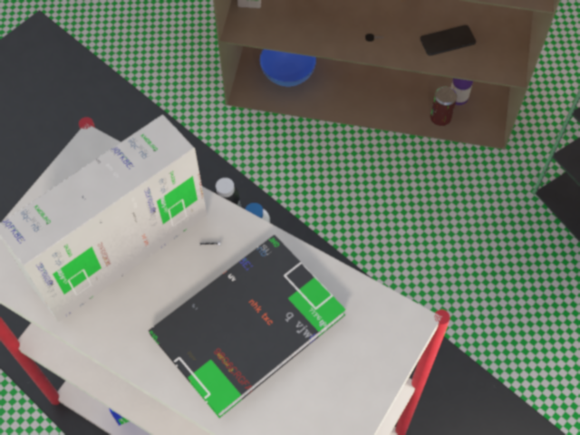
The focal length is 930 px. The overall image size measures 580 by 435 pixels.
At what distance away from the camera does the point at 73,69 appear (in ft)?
5.910

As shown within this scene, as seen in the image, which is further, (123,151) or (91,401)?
(91,401)

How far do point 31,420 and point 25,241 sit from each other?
5.460 feet

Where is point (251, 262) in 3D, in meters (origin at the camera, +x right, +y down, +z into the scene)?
(-0.043, 0.051, 1.049)

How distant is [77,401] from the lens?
147.8 centimetres

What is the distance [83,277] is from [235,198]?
0.590m

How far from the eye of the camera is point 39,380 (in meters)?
1.383

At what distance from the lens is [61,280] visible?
3.187ft

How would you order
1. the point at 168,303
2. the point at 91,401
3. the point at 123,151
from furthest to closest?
1. the point at 91,401
2. the point at 168,303
3. the point at 123,151

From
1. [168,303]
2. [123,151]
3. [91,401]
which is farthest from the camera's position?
[91,401]

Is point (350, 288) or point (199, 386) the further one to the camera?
point (350, 288)

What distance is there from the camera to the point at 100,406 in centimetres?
147.4

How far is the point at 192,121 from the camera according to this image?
287.7 cm

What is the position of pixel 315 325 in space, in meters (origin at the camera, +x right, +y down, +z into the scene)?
(0.028, 0.118, 1.013)

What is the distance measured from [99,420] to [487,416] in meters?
0.613

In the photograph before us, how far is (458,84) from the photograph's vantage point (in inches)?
110.67

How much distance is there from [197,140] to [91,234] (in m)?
0.793

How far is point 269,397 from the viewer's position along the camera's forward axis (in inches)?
39.06

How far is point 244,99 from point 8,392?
112.1cm

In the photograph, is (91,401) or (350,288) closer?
(350,288)

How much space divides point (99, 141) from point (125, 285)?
20.0cm

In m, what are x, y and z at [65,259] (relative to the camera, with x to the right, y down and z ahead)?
(-0.229, 0.043, 0.947)

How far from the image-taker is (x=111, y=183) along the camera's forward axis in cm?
94.4
